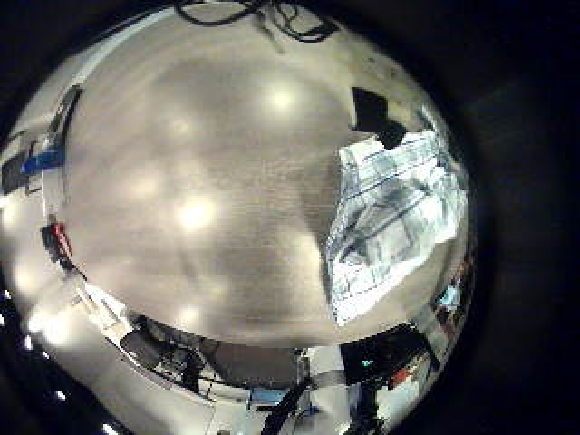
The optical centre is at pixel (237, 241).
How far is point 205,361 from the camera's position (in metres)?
1.88

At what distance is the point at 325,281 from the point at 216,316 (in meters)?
0.19

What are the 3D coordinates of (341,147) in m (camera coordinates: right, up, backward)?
(0.109, 0.097, -0.099)

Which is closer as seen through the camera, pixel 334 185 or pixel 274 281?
pixel 334 185

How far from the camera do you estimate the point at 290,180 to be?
0.417 feet

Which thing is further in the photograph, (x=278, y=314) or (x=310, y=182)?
(x=278, y=314)

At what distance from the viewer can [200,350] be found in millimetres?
1905

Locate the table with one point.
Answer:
(182, 200)

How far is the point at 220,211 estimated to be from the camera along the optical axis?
157mm

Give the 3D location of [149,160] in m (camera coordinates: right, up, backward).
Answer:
(-0.122, 0.115, -0.153)

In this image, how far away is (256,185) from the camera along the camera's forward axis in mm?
138

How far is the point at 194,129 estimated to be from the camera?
0.417 feet

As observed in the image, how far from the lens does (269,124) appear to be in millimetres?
110

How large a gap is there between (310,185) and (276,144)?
0.06 meters

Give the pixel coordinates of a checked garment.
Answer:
(390, 227)

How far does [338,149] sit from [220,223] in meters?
0.16

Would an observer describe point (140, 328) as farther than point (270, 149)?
Yes

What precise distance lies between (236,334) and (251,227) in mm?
223

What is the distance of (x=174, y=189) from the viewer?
16.1 centimetres
